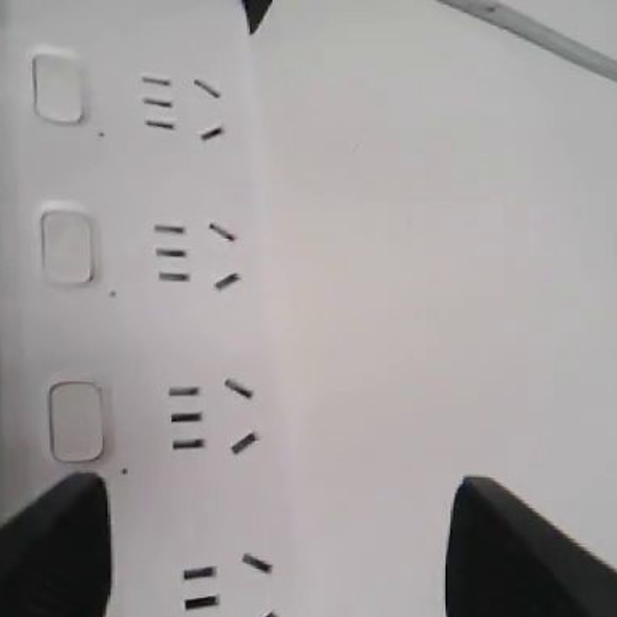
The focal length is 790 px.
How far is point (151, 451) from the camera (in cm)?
17.6
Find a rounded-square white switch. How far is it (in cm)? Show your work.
Location: (74, 401)
Edge pixels: (74, 381), (78, 461)
Span in pixels = sqrt((78 - 74)**2 + (461 - 381)**2) = 80 px
Real span ~ 1.7 cm
Depth = focal length * real span / span in pixels = 790 * 1.7 / 80 = 16.8 cm
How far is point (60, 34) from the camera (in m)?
0.194
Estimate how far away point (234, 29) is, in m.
0.218
